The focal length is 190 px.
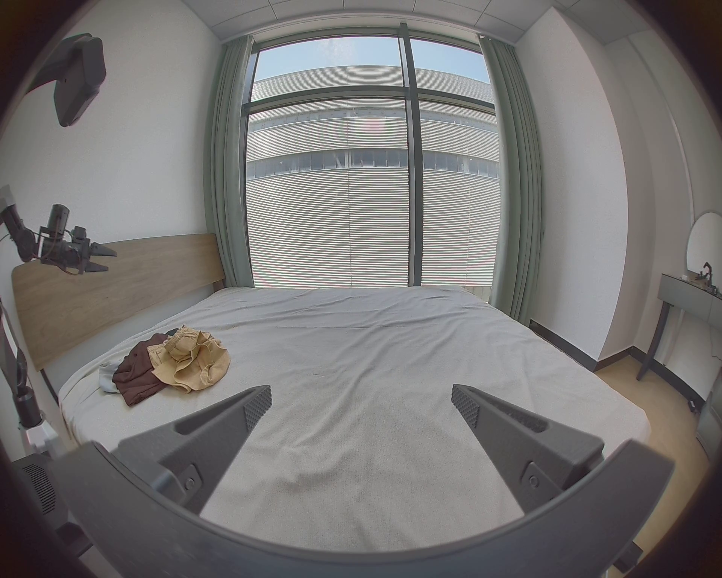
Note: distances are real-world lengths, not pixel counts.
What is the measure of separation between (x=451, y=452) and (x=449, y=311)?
77.2 cm

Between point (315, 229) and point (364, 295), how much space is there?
0.70 m

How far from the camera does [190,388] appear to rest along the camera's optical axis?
1.370 feet

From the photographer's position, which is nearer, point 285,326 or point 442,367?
point 442,367

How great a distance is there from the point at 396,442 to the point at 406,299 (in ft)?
3.00

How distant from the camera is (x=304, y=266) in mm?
1595

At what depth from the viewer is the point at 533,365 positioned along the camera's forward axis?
47.1cm

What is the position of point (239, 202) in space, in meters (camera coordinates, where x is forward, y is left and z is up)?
(1.318, 0.959, 0.687)

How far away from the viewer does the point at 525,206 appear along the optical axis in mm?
1198

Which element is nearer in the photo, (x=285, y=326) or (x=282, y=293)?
(x=285, y=326)

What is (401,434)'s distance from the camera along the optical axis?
0.34m

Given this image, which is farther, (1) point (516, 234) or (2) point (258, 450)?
(1) point (516, 234)

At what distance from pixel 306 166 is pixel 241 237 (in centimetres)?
77.8

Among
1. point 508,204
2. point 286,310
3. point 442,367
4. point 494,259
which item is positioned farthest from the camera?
point 494,259

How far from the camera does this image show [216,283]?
139.9 centimetres

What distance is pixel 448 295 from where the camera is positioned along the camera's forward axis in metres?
1.23

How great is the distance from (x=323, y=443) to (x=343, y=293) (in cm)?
106.0

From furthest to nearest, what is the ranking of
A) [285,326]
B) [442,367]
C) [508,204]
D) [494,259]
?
[494,259] → [508,204] → [285,326] → [442,367]

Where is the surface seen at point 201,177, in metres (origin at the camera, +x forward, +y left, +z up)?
(1.202, 1.320, 0.927)

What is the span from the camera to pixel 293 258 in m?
1.58

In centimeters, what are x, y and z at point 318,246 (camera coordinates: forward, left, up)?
(155.9, 34.0, 35.2)

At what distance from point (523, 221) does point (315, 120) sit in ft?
6.26

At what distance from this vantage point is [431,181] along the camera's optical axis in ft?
4.41
